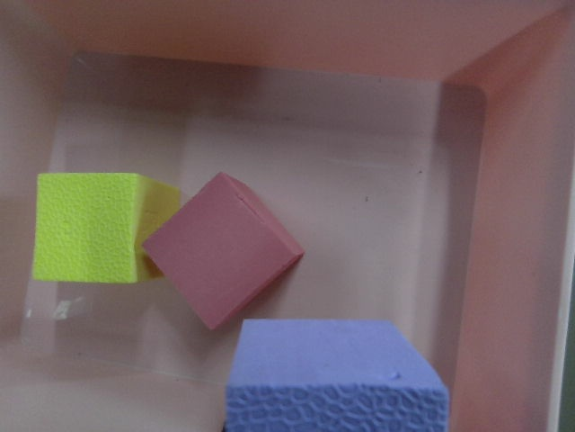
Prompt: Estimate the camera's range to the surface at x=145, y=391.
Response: The distance between the lens and the surface at x=145, y=391 is 258 mm.

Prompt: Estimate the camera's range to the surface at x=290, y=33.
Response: The distance between the lens and the surface at x=290, y=33 is 249 mm.

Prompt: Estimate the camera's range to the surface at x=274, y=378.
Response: The distance between the lens and the surface at x=274, y=378 is 106 mm.

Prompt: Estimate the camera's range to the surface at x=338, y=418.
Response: The distance between the lens and the surface at x=338, y=418 is 102 mm.

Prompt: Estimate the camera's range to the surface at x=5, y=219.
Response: The distance between the lens and the surface at x=5, y=219 is 277 mm.

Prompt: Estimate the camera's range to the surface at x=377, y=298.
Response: The distance between the lens and the surface at x=377, y=298 is 271 mm.

